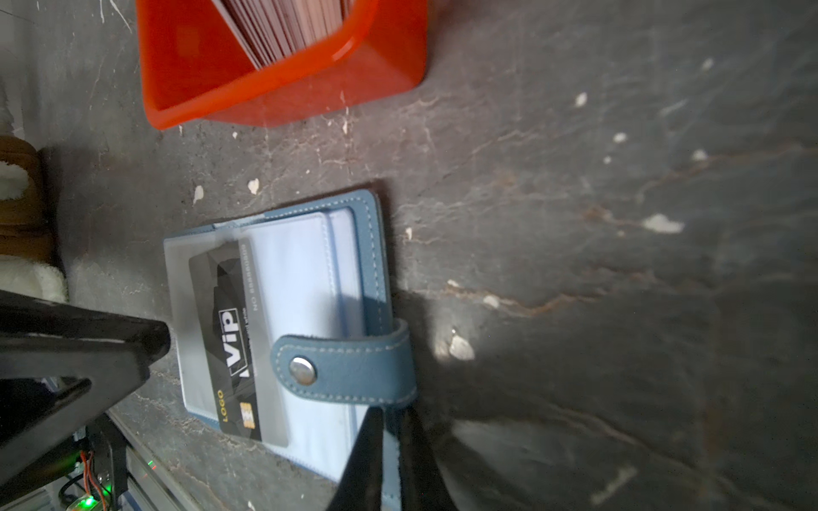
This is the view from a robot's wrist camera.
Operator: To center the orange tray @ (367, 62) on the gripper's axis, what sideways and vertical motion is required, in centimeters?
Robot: 0.4 cm left; 9.5 cm up
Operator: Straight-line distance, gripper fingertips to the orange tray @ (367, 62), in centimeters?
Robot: 9.7 cm
